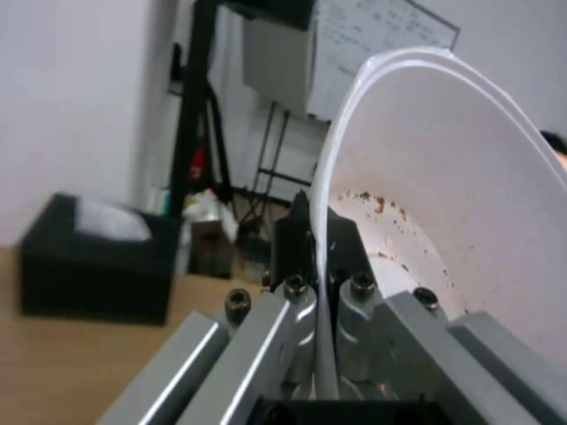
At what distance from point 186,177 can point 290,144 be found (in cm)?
235.5

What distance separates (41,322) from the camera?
41.4cm

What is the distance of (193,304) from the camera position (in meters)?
0.545

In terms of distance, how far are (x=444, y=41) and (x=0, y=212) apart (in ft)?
10.847

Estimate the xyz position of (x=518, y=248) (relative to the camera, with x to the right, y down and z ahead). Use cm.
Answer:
(18.4, 2.1, 22.3)

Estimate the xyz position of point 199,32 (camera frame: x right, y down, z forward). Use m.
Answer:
(-0.170, -0.274, 0.578)

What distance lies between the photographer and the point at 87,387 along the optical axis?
1.220ft

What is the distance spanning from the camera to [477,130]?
0.216 m

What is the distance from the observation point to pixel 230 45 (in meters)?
2.467

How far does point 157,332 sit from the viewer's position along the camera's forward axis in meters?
0.470

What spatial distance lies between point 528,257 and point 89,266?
1.653ft

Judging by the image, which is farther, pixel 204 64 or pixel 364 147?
pixel 204 64

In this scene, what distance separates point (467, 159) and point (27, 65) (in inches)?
22.33

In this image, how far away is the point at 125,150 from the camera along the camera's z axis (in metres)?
0.490

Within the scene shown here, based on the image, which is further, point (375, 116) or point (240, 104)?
point (240, 104)

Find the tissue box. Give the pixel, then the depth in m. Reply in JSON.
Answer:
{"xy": [88, 268], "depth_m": 0.408}

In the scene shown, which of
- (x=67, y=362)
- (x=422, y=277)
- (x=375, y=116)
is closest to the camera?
(x=375, y=116)

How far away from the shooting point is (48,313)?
1.366 feet
